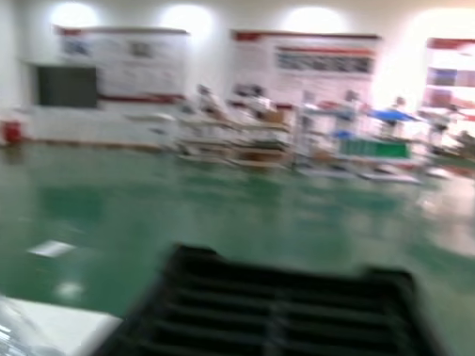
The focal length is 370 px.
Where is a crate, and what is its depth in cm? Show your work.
Location: (234, 348)
Endpoints: (108, 341), (435, 341)
Span in pixels = 435 - 108 = 327 px
Physical span ≈ 33.5 cm
Distance = focal length · physical span / span in pixels = 370 · 33.5 / 327 = 37.9 cm
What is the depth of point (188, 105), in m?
6.04
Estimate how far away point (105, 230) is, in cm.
305.9
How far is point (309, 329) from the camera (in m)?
0.43
